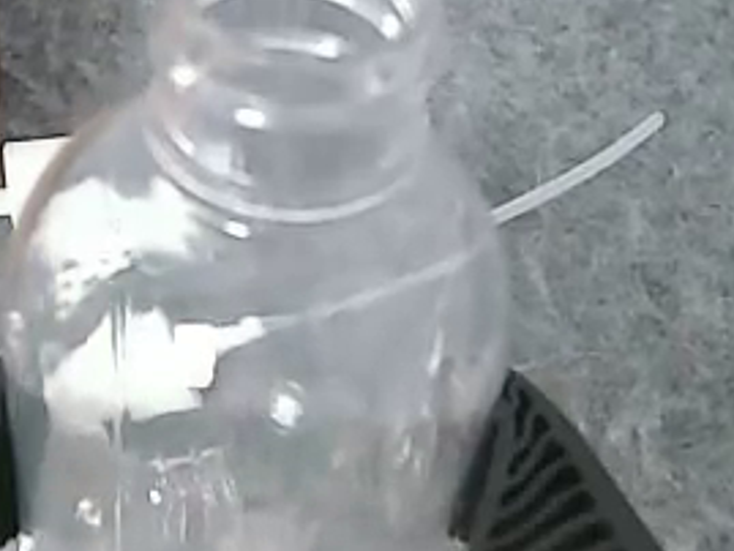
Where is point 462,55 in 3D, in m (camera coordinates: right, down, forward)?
(0.021, -0.047, 0.265)

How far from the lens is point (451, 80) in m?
0.263

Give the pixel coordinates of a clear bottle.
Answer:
(263, 227)

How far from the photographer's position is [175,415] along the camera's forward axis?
0.118 meters

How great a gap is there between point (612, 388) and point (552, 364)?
1.2 centimetres

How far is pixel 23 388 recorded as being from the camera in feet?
0.402

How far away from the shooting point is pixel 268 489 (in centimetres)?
12.3

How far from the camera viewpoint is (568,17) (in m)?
0.268

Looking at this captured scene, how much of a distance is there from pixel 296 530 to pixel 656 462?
124mm

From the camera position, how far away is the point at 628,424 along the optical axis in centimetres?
23.7

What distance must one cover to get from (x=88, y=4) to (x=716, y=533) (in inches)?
6.65

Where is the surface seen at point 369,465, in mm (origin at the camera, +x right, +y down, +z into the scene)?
(0, 19, 122)

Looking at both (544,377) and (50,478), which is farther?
(544,377)

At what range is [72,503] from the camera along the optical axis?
0.126 metres

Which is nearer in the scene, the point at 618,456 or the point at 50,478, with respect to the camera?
the point at 50,478

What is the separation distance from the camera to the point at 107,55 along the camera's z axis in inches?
10.41

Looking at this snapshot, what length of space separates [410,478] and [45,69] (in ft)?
0.557
